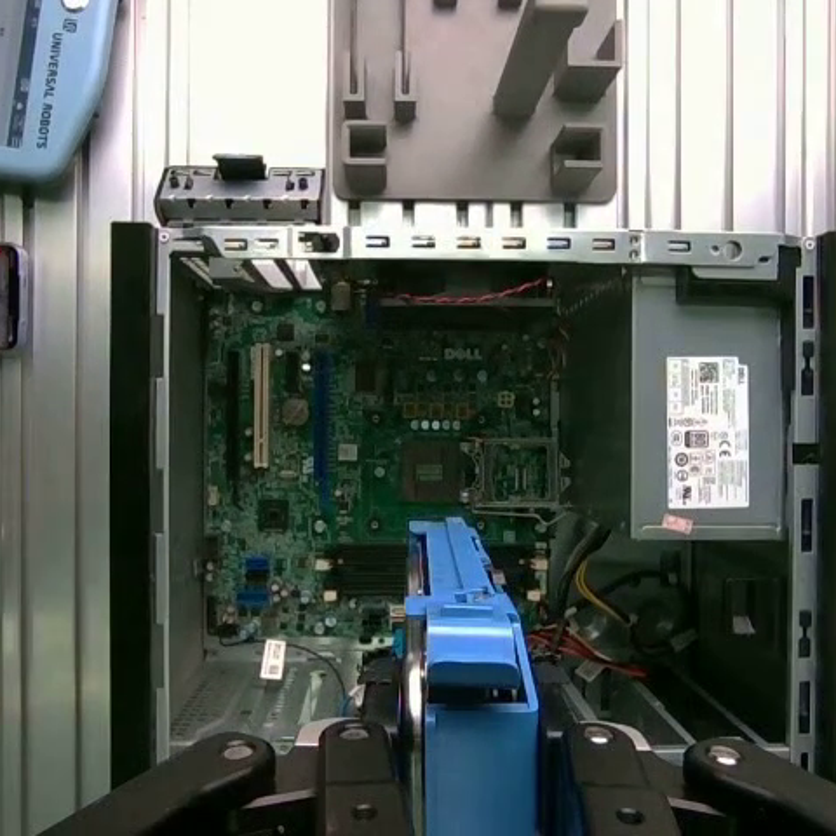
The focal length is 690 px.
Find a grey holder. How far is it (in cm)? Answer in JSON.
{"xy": [481, 100], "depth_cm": 49.9}
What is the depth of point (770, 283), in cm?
34.1
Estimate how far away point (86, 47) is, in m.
0.463
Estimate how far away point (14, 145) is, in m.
0.464
